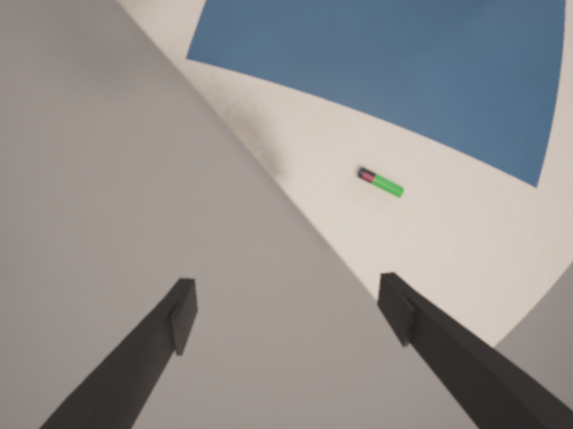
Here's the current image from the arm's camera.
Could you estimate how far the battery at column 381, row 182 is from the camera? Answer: Estimated at 11.3 inches.
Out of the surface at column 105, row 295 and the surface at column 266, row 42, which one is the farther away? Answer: The surface at column 105, row 295 is more distant.
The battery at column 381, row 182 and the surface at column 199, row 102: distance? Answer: approx 33.8 inches
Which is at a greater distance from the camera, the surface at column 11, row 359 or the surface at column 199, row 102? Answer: The surface at column 11, row 359 is further.
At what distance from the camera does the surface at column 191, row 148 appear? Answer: About 40.7 inches.
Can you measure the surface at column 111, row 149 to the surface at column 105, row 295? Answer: My estimate is 21.1 inches.
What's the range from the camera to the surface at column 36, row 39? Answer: 34.7 inches, roughly.
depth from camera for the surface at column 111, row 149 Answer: Depth: 39.7 inches.
